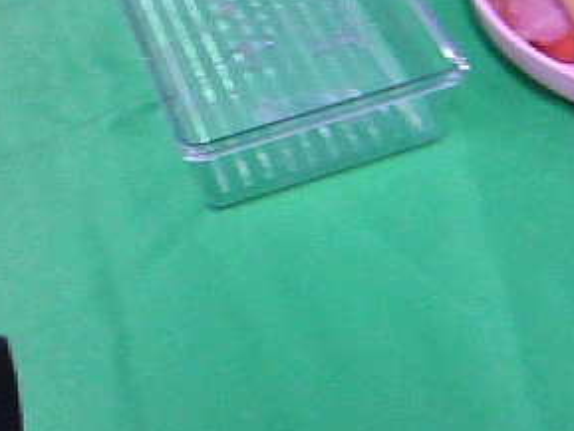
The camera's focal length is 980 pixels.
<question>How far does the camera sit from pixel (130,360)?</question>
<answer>The depth is 407 millimetres.</answer>
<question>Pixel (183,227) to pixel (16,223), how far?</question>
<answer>My estimate is 76 millimetres.</answer>
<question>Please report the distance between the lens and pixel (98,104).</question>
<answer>About 493 millimetres.</answer>
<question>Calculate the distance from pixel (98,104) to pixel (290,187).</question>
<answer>That's roughly 113 millimetres.</answer>
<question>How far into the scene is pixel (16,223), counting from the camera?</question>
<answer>I'd estimate 452 millimetres.</answer>
